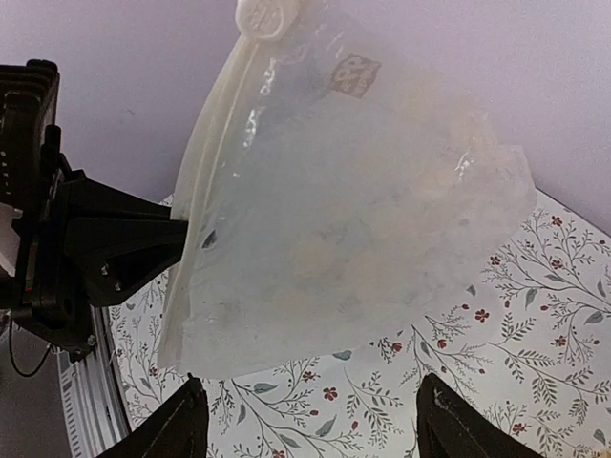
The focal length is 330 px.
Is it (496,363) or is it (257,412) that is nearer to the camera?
(496,363)

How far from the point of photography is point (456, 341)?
13.04 inches

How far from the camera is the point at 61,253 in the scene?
118mm

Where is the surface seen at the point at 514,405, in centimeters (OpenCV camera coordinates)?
(22.1, 19.0, 26.2)

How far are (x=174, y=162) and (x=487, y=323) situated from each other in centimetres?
71.2

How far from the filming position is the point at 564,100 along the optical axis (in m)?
0.307

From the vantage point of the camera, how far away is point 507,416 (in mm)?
257

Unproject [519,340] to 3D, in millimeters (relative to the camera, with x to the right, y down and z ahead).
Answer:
(245, 130, 304)

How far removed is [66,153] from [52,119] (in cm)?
62.2

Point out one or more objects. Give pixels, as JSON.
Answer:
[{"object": "zipper", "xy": [205, 181]}]

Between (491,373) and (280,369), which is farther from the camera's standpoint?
(280,369)

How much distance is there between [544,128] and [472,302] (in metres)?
0.270

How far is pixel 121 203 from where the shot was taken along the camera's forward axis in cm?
14.6

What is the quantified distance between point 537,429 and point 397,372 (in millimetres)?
176

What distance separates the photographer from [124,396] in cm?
40.2

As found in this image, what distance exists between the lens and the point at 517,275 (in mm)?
352

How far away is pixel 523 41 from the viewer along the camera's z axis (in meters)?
0.308

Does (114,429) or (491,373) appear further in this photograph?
(114,429)
